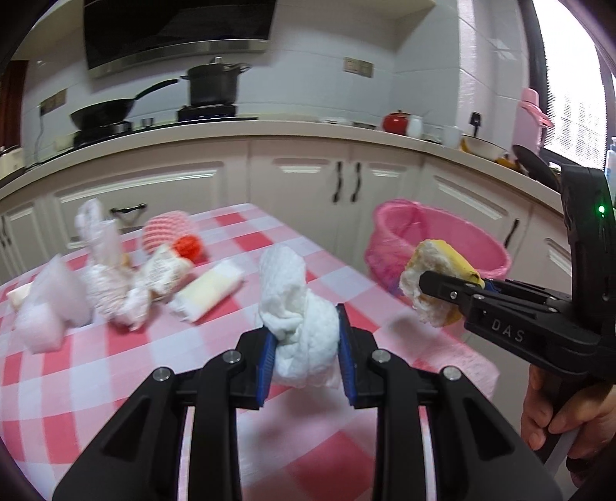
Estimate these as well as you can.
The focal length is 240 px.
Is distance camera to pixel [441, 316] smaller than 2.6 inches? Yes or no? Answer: No.
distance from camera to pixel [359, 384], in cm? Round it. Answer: 7 centimetres.
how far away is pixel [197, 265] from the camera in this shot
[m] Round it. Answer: 0.32 metres.
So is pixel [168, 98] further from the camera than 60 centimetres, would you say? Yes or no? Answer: Yes.
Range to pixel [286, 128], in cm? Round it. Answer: 55 centimetres.
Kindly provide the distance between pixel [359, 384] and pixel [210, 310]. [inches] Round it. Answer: 9 inches.
